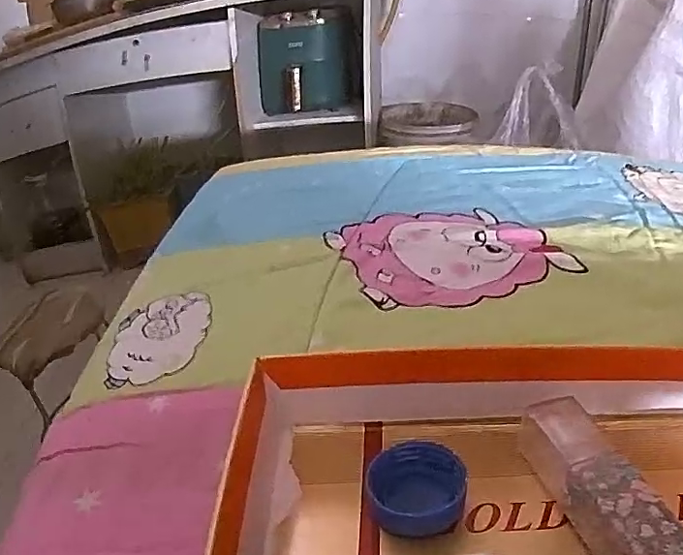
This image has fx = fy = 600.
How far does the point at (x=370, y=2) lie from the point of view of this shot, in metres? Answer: 1.334 m
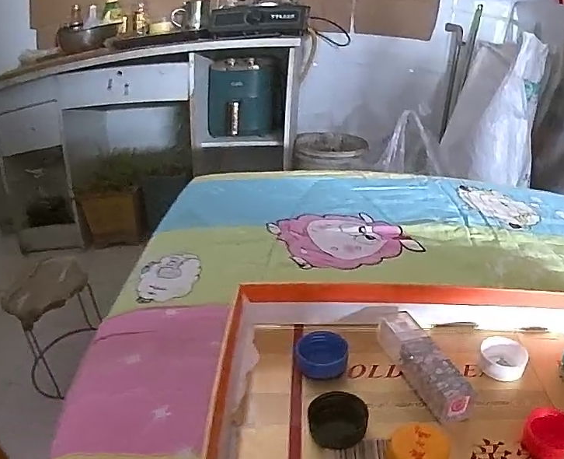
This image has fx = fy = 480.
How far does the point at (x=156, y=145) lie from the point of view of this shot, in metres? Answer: 1.908 m
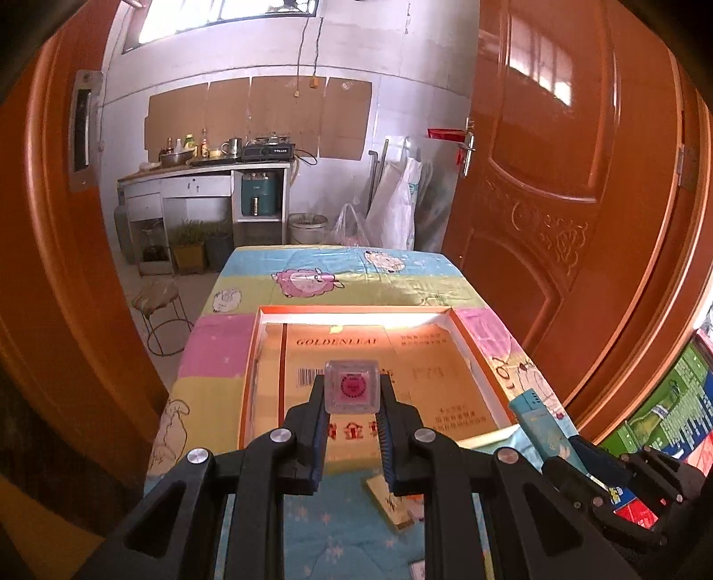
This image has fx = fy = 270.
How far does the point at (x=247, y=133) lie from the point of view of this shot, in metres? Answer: 1.585 m
